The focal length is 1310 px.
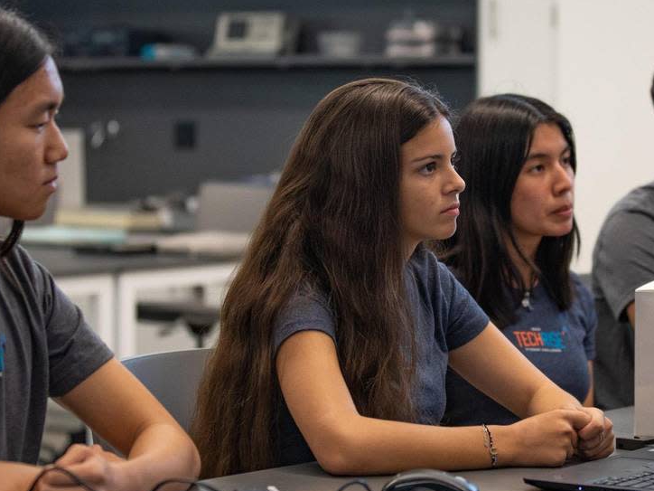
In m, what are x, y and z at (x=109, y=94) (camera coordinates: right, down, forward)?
(-1.14, -0.79, 6.89)

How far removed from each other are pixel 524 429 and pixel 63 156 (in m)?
0.67

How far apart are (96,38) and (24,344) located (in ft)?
16.7

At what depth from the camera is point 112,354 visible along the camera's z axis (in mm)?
1732

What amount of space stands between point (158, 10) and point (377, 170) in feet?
16.8

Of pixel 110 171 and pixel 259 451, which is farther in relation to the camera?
pixel 110 171

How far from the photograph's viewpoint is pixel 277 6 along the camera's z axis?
6479 mm

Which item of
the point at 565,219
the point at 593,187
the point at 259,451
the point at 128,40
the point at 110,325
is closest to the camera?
the point at 259,451

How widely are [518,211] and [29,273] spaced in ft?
3.24

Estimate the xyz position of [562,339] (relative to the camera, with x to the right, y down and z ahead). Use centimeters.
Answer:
(42, 17, 234)

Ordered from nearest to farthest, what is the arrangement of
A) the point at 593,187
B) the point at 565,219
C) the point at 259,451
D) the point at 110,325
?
the point at 259,451, the point at 565,219, the point at 110,325, the point at 593,187

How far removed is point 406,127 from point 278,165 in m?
4.67

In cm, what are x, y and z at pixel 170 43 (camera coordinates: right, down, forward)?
(-79, -102, 667)

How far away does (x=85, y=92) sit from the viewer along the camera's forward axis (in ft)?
22.8

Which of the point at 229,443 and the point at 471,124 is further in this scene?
the point at 471,124

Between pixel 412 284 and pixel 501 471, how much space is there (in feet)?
1.30

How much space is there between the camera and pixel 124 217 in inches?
190

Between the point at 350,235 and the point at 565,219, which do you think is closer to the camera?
the point at 350,235

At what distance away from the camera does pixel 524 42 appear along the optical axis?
5455 mm

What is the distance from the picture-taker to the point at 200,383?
1899mm

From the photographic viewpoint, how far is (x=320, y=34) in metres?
6.28

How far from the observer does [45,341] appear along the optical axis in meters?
1.64

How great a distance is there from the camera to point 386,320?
1.78 meters
